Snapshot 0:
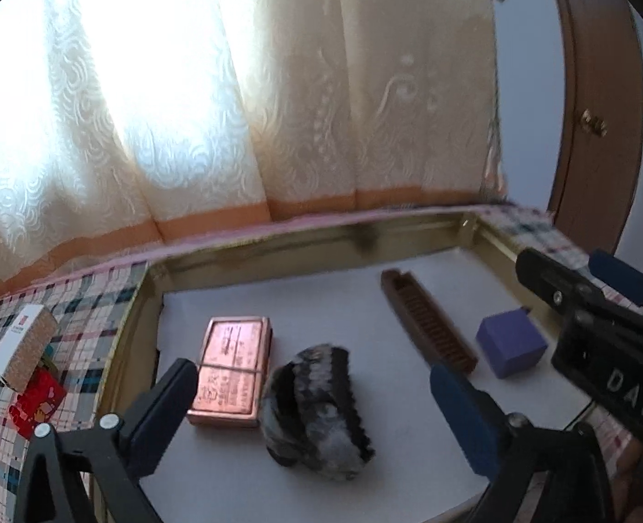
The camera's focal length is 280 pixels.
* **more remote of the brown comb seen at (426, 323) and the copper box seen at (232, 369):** brown comb
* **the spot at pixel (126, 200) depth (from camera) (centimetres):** 26.9
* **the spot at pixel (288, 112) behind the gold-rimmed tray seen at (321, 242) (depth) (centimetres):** 4.0
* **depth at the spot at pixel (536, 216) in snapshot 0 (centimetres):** 35.0
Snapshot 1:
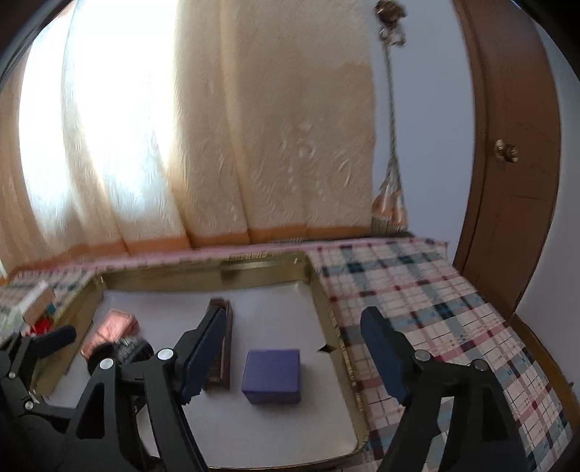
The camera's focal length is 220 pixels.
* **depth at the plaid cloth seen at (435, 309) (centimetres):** 21.0
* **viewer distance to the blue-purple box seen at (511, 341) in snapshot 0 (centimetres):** 14.0
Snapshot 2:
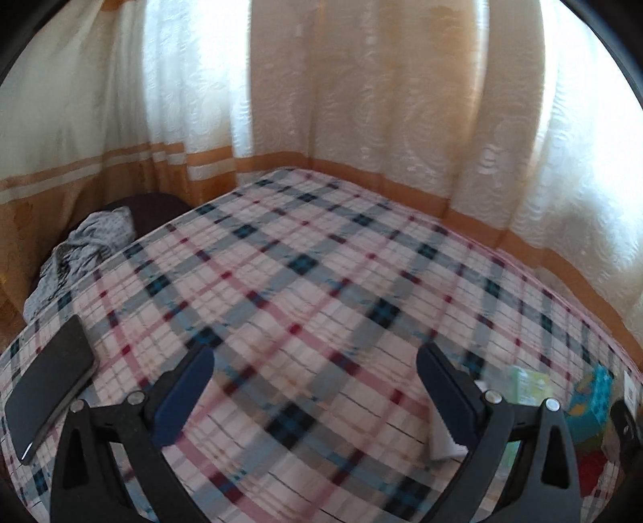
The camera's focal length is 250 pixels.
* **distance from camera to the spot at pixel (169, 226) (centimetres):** 25.7
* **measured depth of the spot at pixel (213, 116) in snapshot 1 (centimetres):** 24.8
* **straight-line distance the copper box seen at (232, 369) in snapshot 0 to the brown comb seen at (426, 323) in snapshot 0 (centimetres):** 12.2
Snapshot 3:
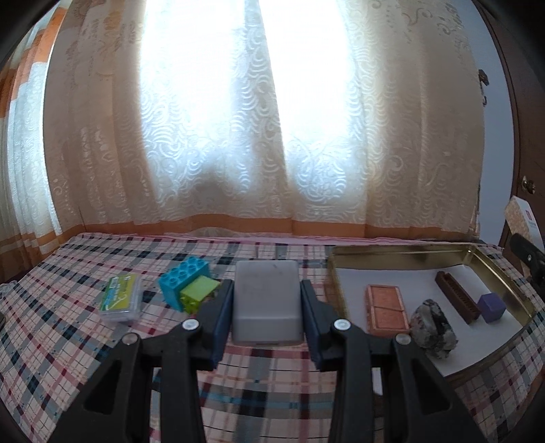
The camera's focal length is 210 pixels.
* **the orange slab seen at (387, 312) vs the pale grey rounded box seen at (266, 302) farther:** orange slab
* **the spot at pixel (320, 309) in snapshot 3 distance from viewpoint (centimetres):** 8.8
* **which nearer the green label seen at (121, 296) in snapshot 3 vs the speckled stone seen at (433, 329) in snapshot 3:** speckled stone
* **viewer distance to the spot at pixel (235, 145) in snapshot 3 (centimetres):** 33.3
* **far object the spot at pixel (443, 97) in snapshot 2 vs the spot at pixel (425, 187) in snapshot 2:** spot at pixel (425, 187) in snapshot 2
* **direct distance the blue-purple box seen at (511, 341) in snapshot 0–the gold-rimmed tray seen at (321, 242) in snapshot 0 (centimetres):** 15.9
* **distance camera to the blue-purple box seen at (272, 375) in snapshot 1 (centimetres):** 13.6
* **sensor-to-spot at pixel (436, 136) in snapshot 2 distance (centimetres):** 23.6
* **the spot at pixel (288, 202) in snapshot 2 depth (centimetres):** 30.4
